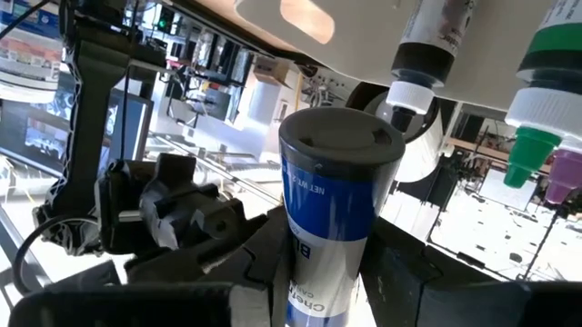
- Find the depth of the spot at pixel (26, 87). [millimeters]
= 665
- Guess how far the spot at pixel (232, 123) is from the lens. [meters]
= 5.440
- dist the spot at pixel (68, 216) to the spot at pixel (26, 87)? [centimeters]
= 46.1
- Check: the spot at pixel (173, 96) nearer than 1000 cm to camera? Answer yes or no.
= yes
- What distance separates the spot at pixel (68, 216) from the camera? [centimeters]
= 41.1
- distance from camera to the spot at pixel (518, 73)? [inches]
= 4.8
